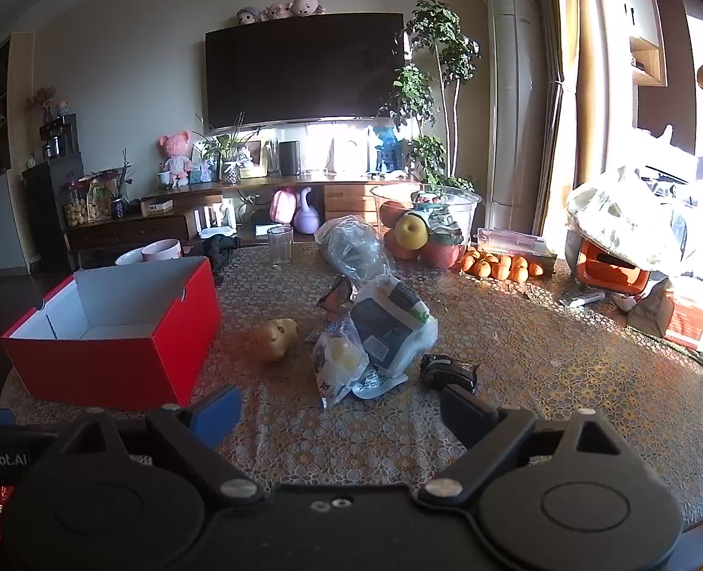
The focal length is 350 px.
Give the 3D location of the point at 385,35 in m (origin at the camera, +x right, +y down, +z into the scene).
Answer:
(0.206, -1.459, 1.632)

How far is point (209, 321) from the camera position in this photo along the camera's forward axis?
0.465m

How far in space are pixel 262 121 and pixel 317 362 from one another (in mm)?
1921

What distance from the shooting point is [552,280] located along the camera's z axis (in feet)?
2.163

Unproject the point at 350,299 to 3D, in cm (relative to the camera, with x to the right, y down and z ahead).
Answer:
(-0.1, 1.9, 46.9)

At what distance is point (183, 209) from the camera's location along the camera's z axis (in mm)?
1972

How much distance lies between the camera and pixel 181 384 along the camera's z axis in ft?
1.142

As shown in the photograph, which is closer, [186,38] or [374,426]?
[374,426]

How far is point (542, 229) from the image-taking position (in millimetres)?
1517

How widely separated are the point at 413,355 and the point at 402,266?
0.357 meters

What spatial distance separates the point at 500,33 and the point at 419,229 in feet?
5.053

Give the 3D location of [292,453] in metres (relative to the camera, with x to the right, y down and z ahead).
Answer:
(-0.056, 0.160, 0.303)

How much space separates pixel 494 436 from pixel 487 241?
72.6cm

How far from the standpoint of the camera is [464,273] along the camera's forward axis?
2.234ft

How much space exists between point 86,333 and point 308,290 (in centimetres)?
42.5

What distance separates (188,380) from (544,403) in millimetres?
423

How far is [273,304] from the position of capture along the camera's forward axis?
0.574 metres

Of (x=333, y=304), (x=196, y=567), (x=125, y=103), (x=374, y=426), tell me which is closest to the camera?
(x=196, y=567)

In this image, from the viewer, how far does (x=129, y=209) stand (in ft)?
6.602

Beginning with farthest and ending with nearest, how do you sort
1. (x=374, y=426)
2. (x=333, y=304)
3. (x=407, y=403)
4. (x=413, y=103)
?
(x=413, y=103) → (x=333, y=304) → (x=407, y=403) → (x=374, y=426)

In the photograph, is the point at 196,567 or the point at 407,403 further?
the point at 407,403

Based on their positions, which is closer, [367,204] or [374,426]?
[374,426]

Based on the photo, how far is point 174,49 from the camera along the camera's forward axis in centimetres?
170.7
